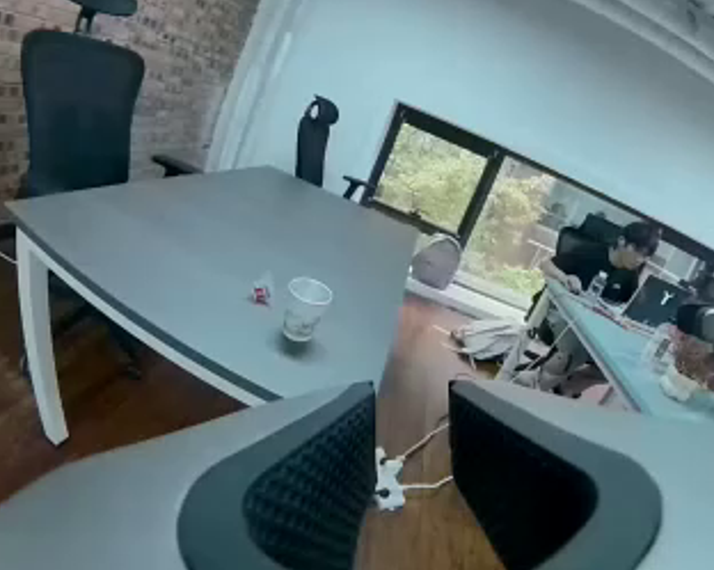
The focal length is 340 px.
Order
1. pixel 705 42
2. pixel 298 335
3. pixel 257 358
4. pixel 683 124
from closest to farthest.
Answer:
pixel 257 358 < pixel 298 335 < pixel 705 42 < pixel 683 124

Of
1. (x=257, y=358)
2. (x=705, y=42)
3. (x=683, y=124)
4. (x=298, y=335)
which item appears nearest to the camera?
(x=257, y=358)

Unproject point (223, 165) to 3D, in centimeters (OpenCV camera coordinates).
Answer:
(-100.3, -83.4, 239.3)

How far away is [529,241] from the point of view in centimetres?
259.6

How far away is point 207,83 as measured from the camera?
2127 mm

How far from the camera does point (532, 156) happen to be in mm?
2201

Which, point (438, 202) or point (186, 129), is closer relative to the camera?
point (186, 129)

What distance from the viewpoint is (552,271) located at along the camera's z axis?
5.552 feet

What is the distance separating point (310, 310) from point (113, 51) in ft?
3.989

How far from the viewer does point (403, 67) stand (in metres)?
2.116

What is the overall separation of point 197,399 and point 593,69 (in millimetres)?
3084

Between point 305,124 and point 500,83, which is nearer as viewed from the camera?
point 305,124

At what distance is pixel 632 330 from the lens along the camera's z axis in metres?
1.218

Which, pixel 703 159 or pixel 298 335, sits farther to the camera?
pixel 703 159

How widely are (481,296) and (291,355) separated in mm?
2432

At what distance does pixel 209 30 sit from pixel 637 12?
2.803m

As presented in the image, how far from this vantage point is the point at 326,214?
1.253 meters

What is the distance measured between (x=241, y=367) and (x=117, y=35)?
1915mm

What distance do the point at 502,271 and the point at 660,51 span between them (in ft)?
7.427

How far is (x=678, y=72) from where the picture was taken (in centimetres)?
163.7

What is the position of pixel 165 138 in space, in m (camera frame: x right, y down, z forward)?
(-1.312, -0.915, 2.073)

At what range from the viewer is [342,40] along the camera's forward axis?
2109mm

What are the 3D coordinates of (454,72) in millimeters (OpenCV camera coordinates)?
(664, -1501, 2062)
